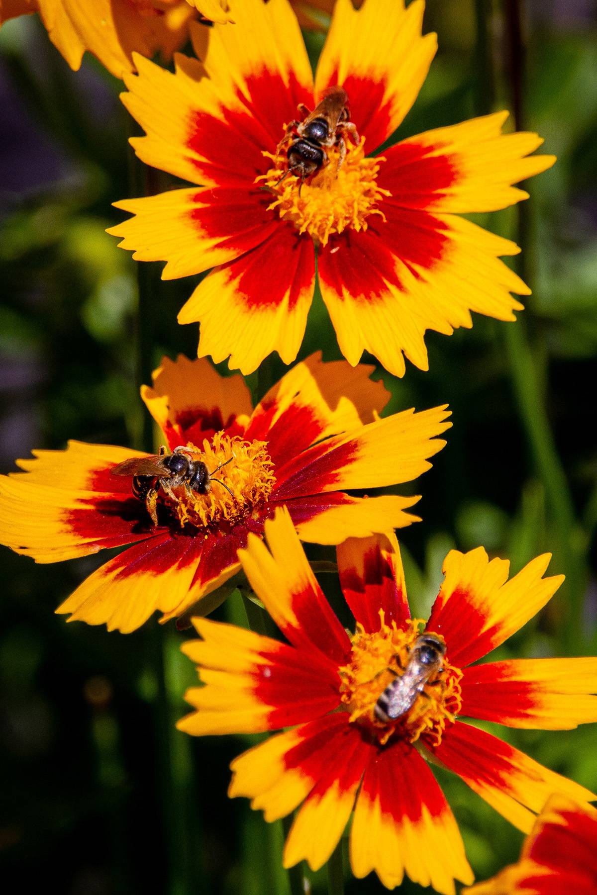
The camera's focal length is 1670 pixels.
The camera depth at the bee @ column 167, row 476 is 15 centimetres.
Of the flower petal @ column 413, row 283 and the orange flower center @ column 409, row 686, the more distant from the viewpoint is the flower petal.
Along the camera's viewing axis, the pollen-covered disc floret @ column 327, row 193 is 16 centimetres out.
